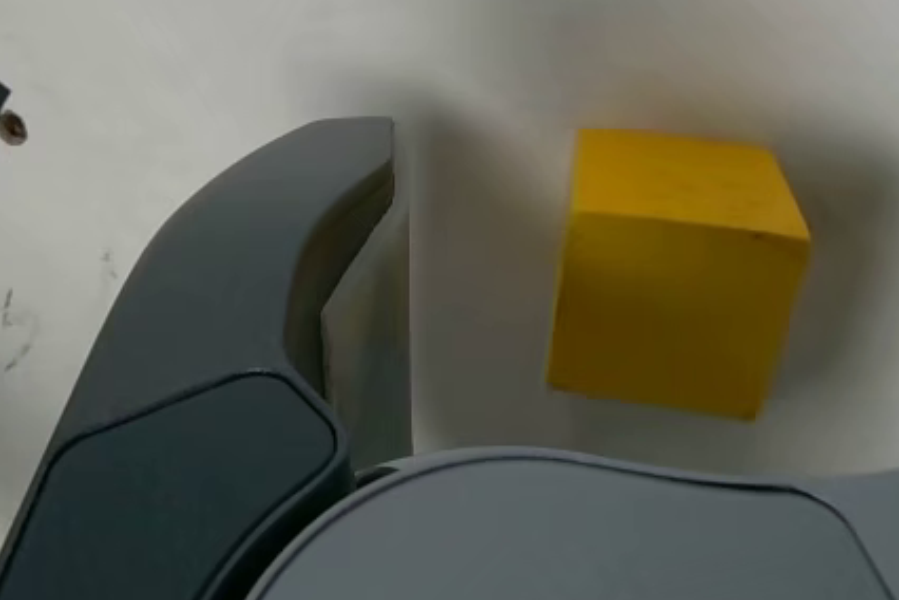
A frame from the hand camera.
need width of the yellow cube located at <676, 271>
Roughly is fine. Tell me briefly. Answer: Maybe 39 mm.
